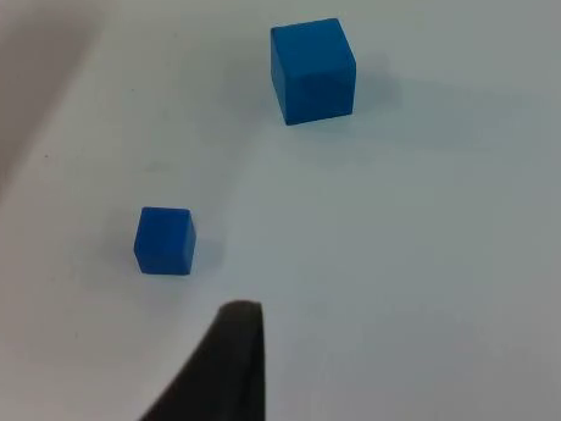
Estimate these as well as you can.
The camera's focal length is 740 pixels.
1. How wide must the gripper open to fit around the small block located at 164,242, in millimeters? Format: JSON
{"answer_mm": 37}
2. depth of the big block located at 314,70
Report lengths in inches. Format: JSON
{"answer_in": 19.2}
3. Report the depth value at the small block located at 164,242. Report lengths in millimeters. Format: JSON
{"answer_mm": 427}
